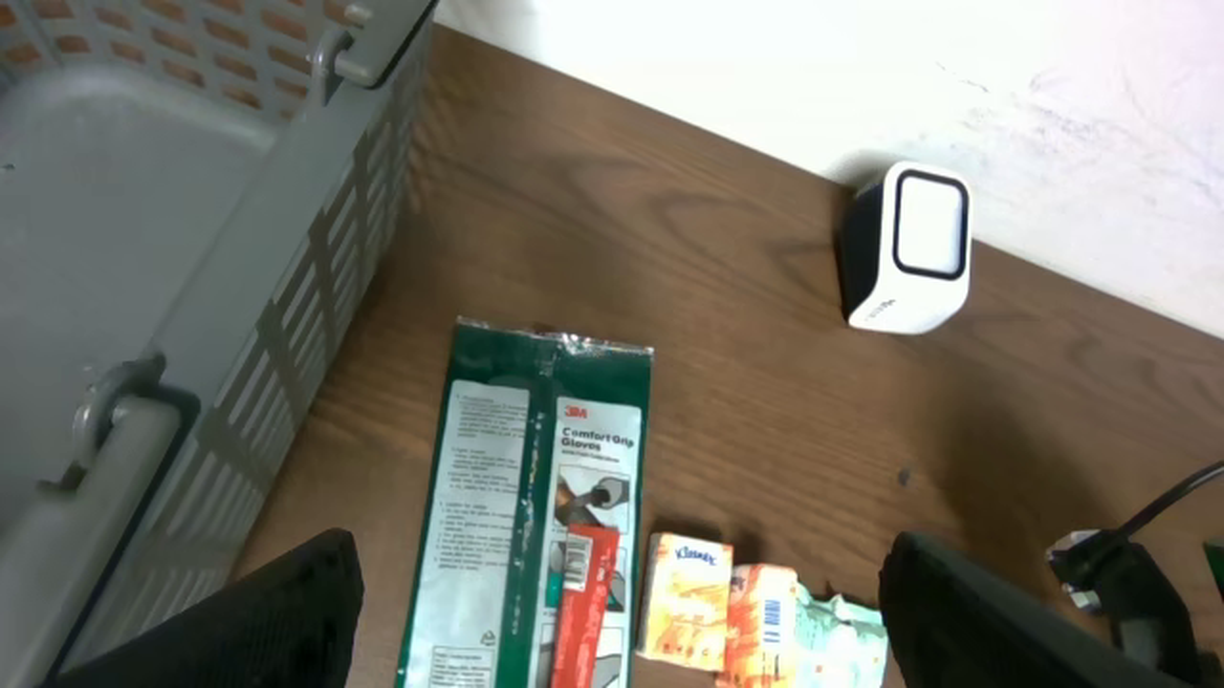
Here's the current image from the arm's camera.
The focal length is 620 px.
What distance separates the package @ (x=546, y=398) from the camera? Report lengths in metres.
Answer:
0.423
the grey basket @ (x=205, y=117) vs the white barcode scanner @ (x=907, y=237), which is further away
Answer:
white barcode scanner
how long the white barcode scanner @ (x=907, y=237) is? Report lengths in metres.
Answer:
0.141
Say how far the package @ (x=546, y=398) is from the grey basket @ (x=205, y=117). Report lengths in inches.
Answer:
11.6
